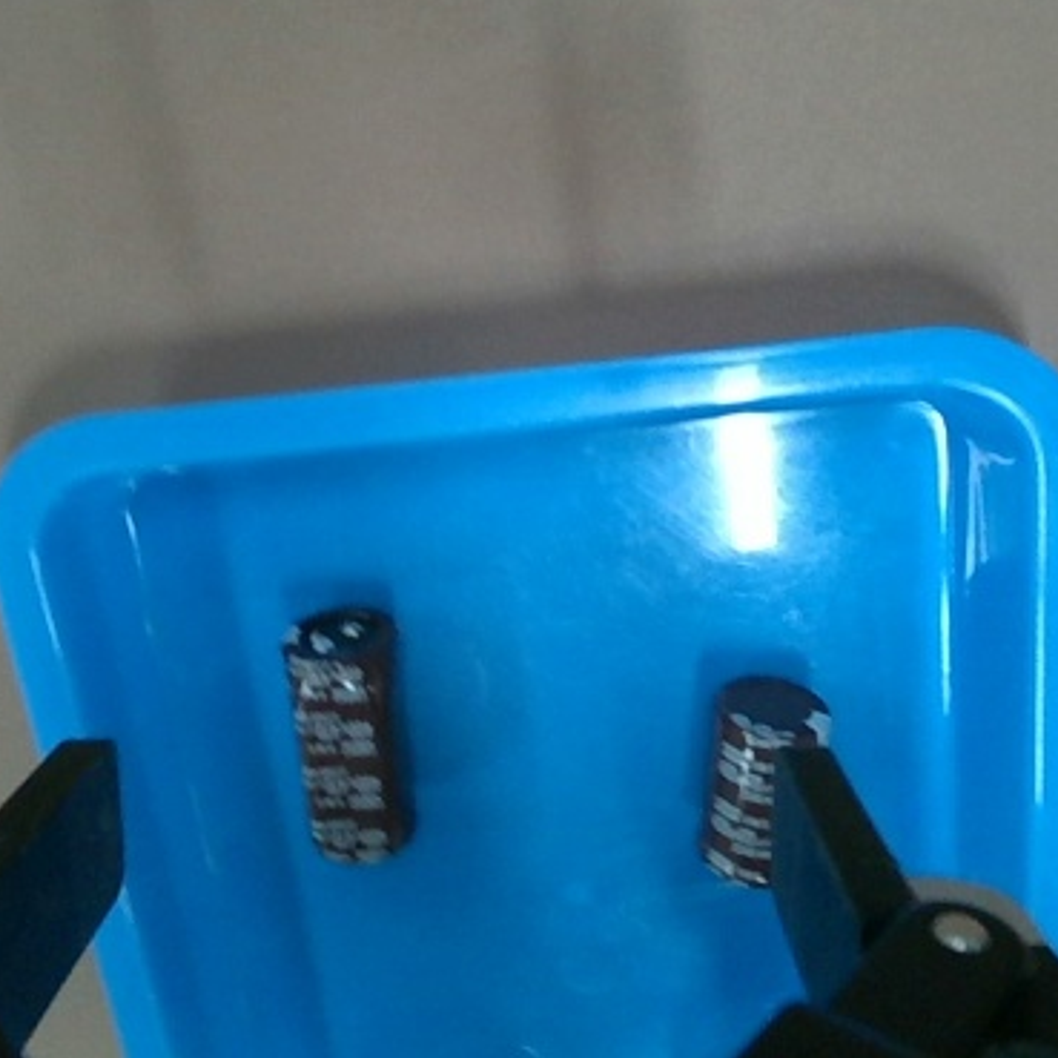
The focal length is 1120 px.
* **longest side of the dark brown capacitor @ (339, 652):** 2.6 inches
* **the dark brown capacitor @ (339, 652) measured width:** 1.0 inches
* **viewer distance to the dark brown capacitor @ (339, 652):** 10.9 inches
